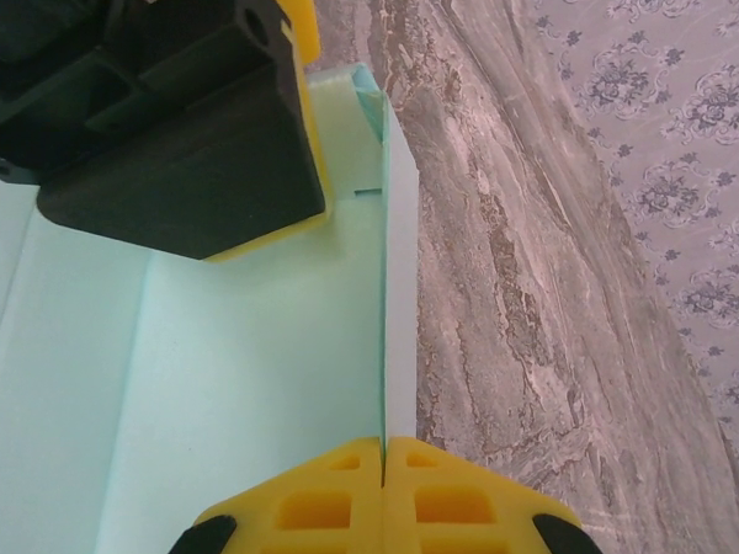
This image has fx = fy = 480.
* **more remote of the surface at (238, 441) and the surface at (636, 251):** The surface at (636, 251).
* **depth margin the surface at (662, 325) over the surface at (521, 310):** 5.5 inches.
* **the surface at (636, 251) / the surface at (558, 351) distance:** 7.5 inches.
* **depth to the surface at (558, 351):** 13.1 inches.
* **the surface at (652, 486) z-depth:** 14.6 inches.
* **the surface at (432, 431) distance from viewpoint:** 9.6 inches.
